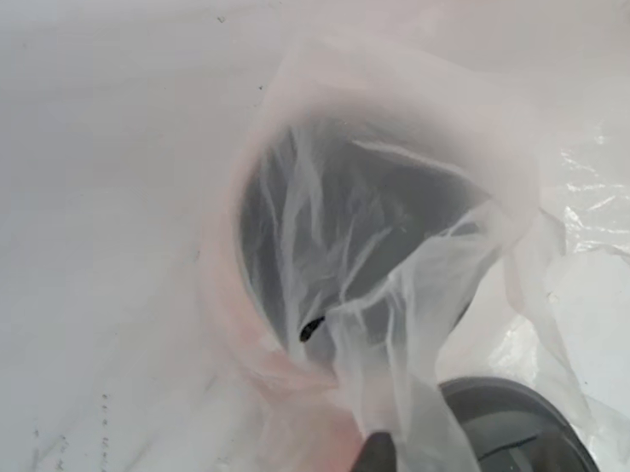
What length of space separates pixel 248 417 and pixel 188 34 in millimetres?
224

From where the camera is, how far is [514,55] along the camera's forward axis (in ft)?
1.464

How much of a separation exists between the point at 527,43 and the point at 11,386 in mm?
401

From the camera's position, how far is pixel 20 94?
14.41 inches

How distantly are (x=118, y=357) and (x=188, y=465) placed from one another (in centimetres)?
6.3

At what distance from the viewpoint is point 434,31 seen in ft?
1.425

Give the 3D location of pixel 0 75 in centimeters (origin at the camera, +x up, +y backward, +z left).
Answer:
(8.8, -36.6, 16.7)

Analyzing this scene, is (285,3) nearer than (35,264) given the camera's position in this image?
No

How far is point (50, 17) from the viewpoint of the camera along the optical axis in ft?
1.242

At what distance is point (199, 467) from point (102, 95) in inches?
7.96

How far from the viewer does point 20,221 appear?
1.155ft

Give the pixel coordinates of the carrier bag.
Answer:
(623, 192)

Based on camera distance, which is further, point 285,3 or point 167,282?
point 285,3

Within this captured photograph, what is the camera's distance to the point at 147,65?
1.259 ft

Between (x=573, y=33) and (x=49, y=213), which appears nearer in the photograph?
(x=49, y=213)

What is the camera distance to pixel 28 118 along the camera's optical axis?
0.364 meters

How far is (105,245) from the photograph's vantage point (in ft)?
1.172

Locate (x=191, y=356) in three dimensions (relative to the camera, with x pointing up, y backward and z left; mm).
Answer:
(-58, -352, 60)
